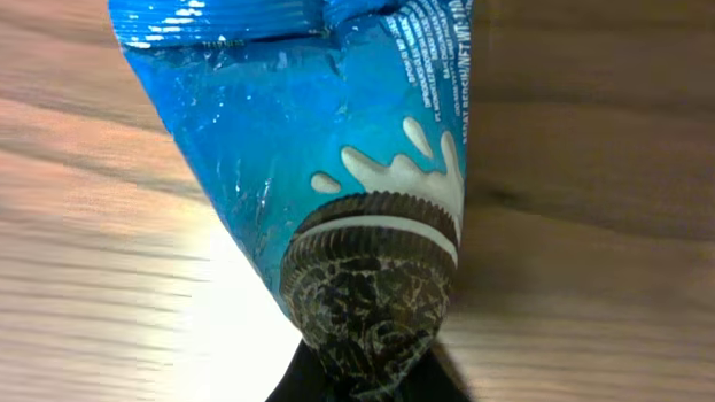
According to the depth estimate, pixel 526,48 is 0.087 m from the camera.
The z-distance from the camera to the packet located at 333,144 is 0.068 m.
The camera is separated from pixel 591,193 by 0.092 m.
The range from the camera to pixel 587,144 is 0.090 m.
